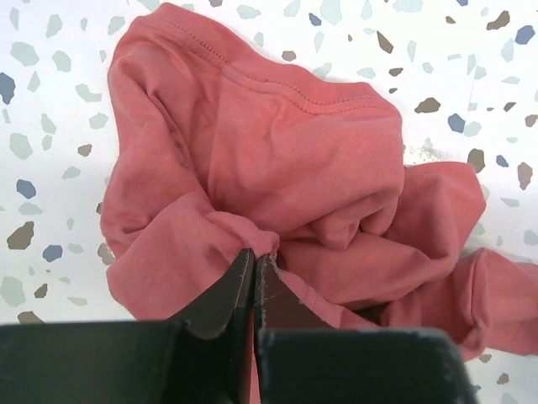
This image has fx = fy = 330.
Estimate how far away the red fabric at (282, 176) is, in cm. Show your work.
Real size ≈ 23.3 cm
Opposite edges: (119, 157), (484, 201)
Size in the image = √((484 − 119)² + (201 − 157)²) = 368 px
Depth = focal length × real size ÷ size in the image = 330 × 23.3 ÷ 368 = 20.9 cm
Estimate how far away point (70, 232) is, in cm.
24.4
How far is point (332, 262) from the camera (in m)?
0.196
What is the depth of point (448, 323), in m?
0.208
